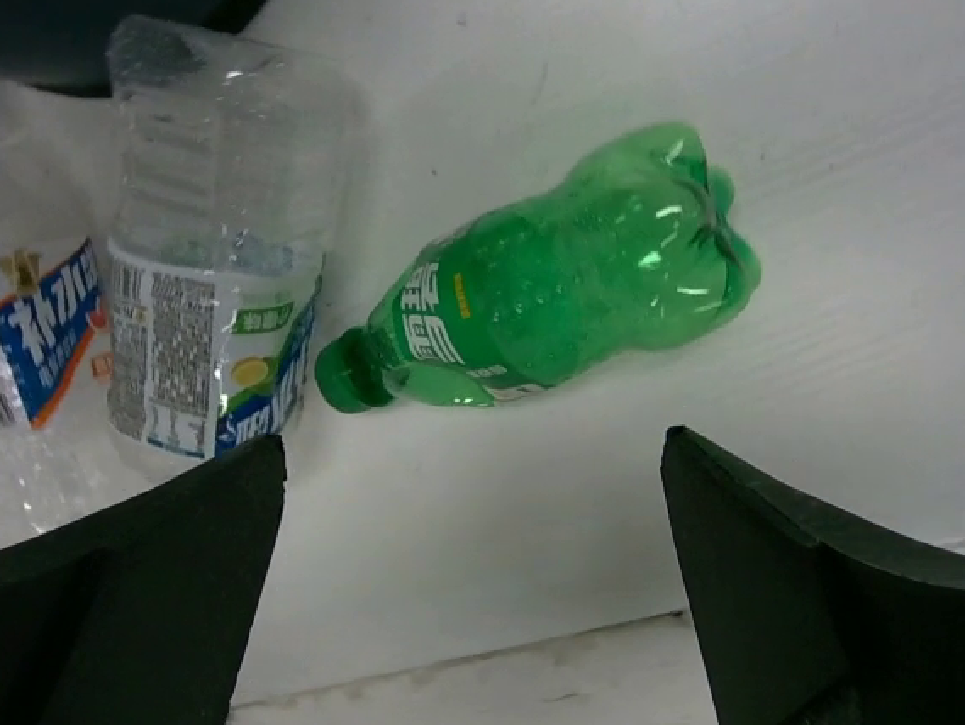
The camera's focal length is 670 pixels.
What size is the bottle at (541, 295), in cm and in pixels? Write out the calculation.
True span ≈ 15.5 cm
Opposite edges: (330, 402), (732, 200)
Span in the image = sqrt((732 - 330)^2 + (402 - 200)^2) = 450 px
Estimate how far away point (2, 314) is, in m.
0.248
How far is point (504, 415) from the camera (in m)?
0.266
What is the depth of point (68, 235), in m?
0.273
